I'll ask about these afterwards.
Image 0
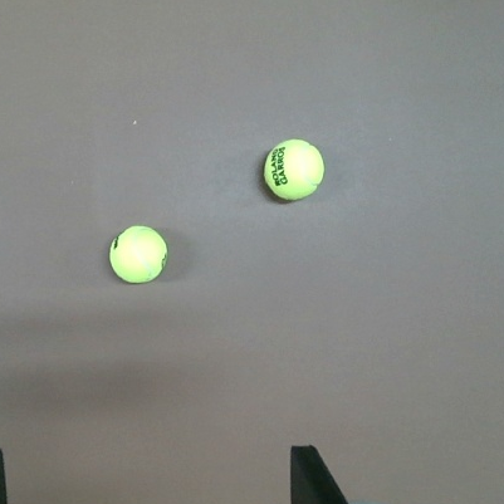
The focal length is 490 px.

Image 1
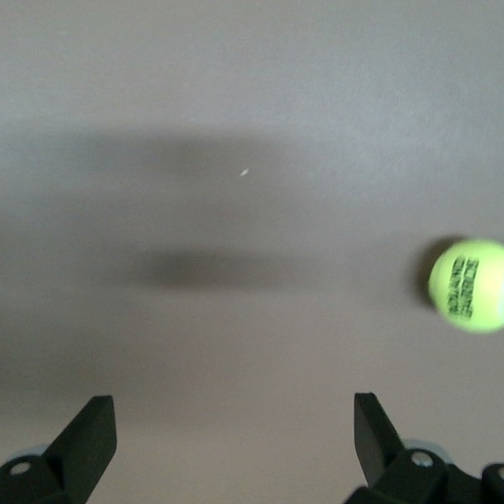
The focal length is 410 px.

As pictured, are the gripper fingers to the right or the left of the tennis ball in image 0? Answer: right
